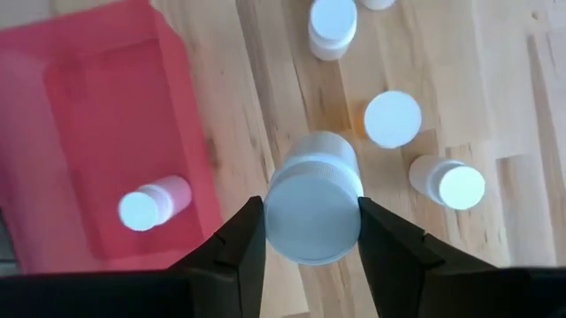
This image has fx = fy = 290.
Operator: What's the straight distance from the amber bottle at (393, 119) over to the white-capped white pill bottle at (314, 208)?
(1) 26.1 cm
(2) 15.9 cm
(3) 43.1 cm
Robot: 2
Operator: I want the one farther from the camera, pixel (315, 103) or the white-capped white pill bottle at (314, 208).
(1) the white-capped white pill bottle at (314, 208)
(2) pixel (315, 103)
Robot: 2
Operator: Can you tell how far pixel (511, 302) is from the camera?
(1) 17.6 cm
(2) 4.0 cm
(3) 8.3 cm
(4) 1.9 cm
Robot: 2
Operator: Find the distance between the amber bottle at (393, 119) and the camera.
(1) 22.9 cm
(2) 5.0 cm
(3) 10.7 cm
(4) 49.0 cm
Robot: 1
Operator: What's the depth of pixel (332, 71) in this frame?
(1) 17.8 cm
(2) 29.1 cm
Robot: 2
